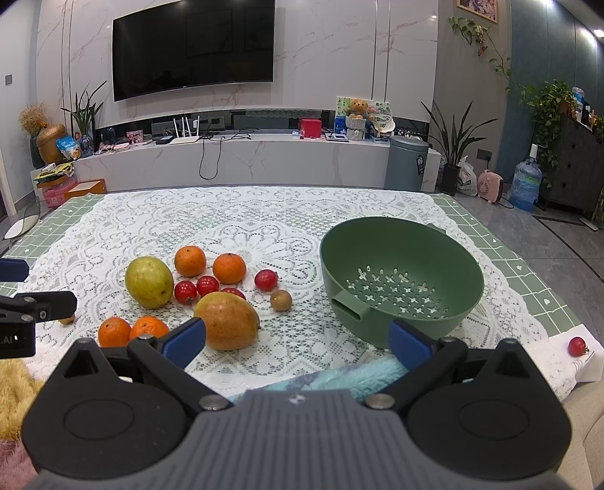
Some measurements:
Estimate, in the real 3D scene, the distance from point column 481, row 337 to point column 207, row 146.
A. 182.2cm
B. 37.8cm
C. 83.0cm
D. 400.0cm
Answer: A
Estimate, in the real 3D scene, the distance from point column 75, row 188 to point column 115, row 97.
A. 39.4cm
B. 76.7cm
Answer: B
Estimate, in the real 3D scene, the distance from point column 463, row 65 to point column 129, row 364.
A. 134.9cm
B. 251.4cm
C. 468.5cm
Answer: B
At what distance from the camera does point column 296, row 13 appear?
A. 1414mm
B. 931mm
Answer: A
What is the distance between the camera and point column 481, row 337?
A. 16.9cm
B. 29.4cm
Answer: B
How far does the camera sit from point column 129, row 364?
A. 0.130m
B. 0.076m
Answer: B
